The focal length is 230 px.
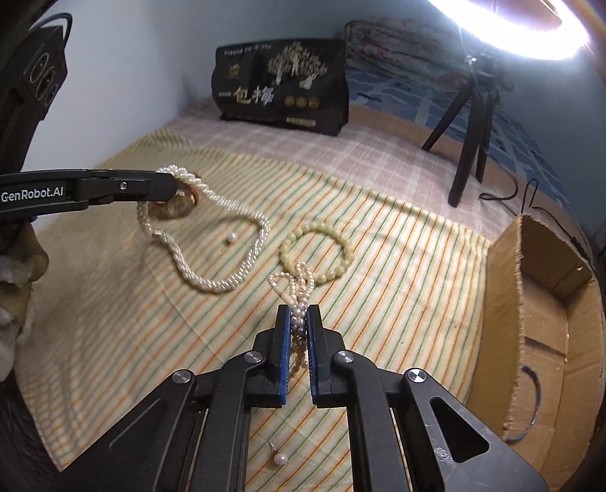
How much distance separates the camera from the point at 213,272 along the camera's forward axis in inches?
7.27

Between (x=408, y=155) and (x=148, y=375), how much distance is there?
391mm

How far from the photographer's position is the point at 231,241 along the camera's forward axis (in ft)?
0.66

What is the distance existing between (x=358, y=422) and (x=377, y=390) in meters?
0.01

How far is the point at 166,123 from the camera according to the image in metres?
0.39

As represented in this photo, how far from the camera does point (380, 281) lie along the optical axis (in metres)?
0.17

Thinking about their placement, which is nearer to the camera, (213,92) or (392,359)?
(392,359)

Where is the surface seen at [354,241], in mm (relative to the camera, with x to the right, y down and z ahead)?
(49, -9, 198)

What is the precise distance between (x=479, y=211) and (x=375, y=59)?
88.0 cm

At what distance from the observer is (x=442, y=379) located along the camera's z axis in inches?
4.88

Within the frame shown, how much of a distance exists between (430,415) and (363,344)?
103mm

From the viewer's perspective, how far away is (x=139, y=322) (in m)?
0.16

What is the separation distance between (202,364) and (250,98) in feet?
1.22

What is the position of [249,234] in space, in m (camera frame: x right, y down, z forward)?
(-0.044, -0.015, 0.207)

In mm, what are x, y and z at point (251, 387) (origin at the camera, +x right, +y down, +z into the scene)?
(-15, 45, 67)

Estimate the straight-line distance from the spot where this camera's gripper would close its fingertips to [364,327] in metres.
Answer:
0.06

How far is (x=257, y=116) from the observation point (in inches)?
13.22

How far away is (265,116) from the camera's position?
33.0 centimetres

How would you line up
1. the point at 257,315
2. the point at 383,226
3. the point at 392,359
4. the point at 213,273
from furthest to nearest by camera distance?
the point at 383,226, the point at 213,273, the point at 257,315, the point at 392,359

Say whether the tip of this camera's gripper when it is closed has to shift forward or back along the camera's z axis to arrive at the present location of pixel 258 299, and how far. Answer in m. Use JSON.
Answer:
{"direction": "forward", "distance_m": 0.041}

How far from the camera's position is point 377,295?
16.8 centimetres

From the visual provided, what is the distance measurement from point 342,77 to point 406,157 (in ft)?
0.47

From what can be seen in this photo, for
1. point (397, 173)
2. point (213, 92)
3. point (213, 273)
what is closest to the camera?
point (213, 273)

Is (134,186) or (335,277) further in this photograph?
(335,277)

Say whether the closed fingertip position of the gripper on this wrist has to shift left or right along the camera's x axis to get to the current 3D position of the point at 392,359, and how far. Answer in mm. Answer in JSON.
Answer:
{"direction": "right", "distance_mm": 64}

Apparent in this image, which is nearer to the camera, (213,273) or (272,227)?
(213,273)

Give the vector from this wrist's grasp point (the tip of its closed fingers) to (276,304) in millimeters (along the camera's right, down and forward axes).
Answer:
(-17, 2, 38)
